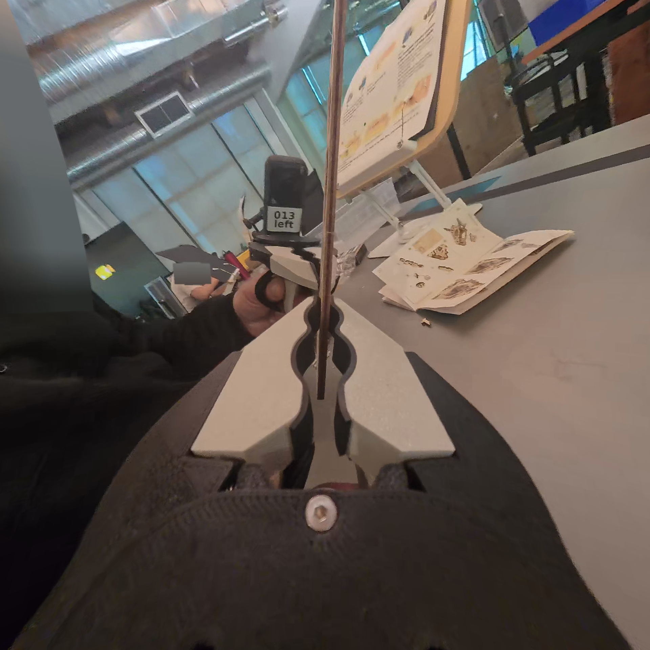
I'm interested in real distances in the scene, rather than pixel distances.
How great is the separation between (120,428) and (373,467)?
24.9 cm

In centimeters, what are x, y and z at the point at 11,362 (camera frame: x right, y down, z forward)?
(-24.3, 2.9, 21.1)

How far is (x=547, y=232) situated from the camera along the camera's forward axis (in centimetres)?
31.0

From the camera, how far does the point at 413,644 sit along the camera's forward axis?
0.037 m

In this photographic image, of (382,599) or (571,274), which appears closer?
(382,599)

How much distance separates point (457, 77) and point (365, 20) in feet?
21.348

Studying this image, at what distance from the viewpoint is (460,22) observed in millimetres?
380

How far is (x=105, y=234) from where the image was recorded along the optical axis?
327.5cm

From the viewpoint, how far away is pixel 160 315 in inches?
86.19

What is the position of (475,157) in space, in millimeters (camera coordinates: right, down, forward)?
(1741, -1932, 3147)

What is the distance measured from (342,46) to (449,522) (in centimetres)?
15.0

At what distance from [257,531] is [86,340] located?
12.84 inches

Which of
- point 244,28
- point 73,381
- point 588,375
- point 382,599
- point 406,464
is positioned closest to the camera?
point 382,599

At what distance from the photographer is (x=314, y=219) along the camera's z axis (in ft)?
6.358

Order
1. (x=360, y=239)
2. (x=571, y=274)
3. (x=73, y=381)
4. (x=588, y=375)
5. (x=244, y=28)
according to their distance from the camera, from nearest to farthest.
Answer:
(x=588, y=375) < (x=73, y=381) < (x=571, y=274) < (x=360, y=239) < (x=244, y=28)

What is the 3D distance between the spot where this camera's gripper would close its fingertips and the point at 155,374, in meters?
0.266

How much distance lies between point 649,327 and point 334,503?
255 mm

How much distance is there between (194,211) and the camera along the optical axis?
493.9 cm

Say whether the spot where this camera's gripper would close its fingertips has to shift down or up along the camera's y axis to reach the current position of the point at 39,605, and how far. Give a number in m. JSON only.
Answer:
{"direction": "down", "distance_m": 0.170}

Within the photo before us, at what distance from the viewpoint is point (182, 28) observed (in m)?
2.713

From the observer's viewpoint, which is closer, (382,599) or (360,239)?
(382,599)

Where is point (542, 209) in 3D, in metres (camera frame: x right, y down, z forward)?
(0.308, -0.165, 0.387)

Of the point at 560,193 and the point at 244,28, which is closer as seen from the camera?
the point at 560,193

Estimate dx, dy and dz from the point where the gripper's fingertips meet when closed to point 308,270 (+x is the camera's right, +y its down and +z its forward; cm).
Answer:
(-1.3, -2.8, 6.1)

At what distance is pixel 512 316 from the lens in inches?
10.24

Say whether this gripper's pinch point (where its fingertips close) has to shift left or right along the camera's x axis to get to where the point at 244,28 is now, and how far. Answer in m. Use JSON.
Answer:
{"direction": "left", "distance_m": 0.949}

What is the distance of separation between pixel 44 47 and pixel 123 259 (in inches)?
73.50
